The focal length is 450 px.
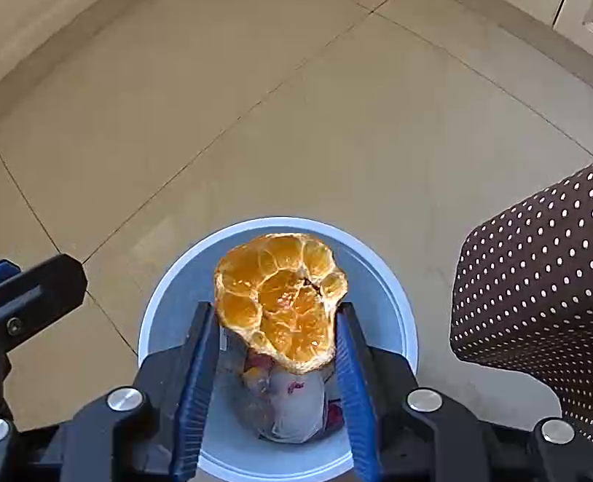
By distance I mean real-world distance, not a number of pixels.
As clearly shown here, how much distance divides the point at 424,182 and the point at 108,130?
1.937 ft

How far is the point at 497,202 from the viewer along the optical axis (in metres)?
0.688

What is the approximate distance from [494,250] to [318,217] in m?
0.418

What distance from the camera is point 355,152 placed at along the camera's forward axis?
2.429 feet

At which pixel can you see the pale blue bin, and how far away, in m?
(400, 298), 0.383 m

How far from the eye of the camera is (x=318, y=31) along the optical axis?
0.853 m

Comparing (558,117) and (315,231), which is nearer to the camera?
(315,231)

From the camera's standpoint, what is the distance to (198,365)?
3.73 inches

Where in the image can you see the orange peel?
(280, 301)

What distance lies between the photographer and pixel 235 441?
46.0cm

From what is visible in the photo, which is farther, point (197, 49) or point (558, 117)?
point (197, 49)

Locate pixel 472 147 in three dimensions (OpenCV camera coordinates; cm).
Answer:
(30.6, -15.7, 72.6)

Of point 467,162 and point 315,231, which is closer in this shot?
point 315,231

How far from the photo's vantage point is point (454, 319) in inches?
14.75

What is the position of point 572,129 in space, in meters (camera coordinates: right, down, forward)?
(0.529, -0.201, 0.722)

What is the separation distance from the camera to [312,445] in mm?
505

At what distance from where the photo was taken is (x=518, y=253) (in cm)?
26.6

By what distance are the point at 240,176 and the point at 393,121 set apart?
0.281 m

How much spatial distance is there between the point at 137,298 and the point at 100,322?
0.074 metres
